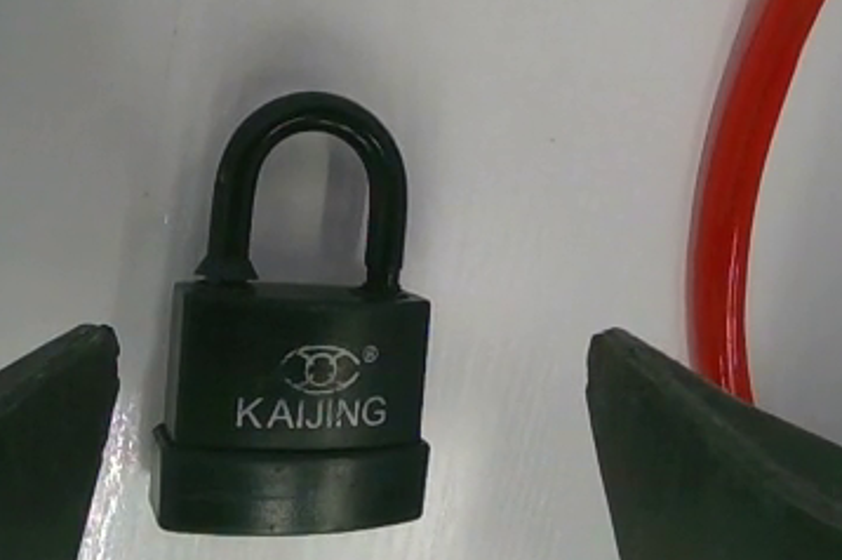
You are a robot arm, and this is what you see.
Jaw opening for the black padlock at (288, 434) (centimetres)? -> approx. 5.2 cm
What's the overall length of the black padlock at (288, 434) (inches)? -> approx. 3.4 in
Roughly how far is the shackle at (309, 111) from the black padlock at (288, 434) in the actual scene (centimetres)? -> approx. 6.4 cm
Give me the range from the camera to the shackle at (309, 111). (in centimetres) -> approx. 18.5 cm
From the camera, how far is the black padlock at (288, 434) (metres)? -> approx. 0.180 m
